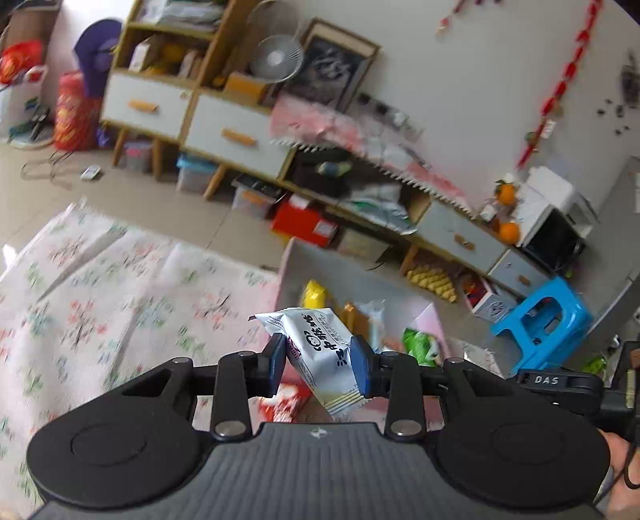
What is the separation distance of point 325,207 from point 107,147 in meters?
1.013

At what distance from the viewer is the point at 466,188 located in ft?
4.115

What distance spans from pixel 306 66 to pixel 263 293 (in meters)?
1.005

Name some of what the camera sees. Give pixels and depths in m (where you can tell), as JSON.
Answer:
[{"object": "pink cardboard box", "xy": [289, 269]}, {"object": "white crinkled snack packet", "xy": [320, 356], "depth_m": 0.136}]

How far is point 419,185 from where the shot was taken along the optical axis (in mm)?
988

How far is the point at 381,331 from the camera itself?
356 millimetres

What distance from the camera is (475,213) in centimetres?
108.9

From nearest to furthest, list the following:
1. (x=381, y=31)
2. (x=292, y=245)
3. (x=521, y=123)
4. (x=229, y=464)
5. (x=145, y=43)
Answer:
(x=229, y=464) → (x=292, y=245) → (x=145, y=43) → (x=381, y=31) → (x=521, y=123)

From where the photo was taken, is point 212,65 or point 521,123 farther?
point 521,123

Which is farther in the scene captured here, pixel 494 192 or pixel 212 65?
pixel 494 192

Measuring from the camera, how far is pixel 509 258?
1170mm

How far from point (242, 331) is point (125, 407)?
25.1cm

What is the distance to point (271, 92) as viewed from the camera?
925 mm

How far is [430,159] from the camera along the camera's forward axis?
1198mm

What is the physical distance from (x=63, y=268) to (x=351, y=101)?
1128 mm

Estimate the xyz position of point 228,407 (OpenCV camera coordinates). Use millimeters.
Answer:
(-23, 35, 68)

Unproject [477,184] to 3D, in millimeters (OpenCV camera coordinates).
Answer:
(766, -420, 1239)

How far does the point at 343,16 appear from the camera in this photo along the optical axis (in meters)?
0.835
